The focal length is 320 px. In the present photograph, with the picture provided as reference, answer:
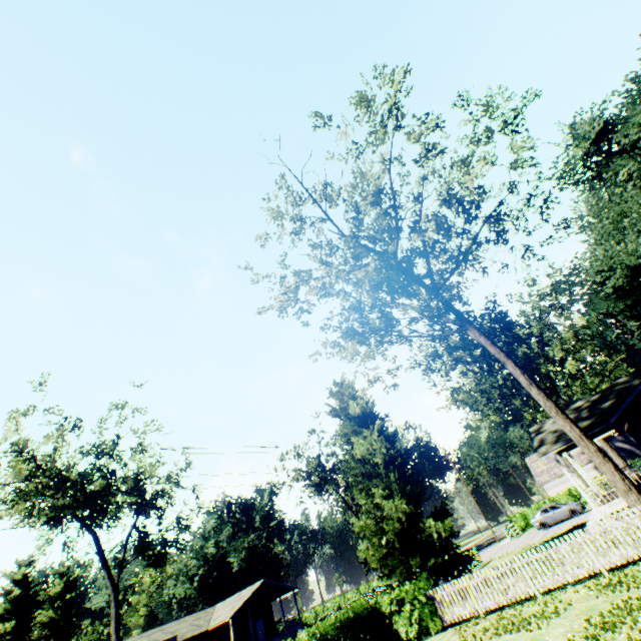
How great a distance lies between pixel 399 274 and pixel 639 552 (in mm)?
15224

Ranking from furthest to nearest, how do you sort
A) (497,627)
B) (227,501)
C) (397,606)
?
(227,501), (397,606), (497,627)

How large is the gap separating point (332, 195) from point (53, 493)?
93.2 feet

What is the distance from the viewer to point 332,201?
18.7 m

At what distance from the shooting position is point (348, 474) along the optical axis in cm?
2462

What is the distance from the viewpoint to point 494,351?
16594 mm

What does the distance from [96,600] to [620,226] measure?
121 meters

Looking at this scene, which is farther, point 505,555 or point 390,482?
point 505,555

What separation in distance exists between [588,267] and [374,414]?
2349 cm

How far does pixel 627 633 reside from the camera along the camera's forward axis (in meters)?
7.09

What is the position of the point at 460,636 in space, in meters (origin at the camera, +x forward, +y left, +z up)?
(11.95, -5.21, -11.79)

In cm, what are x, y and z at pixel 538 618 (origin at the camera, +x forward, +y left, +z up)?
(1025, -697, -953)

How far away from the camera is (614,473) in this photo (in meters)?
12.9

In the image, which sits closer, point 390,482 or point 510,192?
point 510,192

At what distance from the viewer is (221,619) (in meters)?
36.6

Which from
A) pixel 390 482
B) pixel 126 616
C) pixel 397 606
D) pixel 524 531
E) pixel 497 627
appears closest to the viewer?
pixel 497 627

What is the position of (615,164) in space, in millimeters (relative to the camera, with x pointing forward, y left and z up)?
(26422, -24316, 12839)

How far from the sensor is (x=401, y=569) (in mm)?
18922

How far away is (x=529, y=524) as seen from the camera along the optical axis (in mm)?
38875

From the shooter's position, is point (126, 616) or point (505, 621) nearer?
point (505, 621)

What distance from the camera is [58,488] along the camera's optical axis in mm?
25438

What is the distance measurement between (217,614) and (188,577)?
16.7 m

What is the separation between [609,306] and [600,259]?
17.0 ft
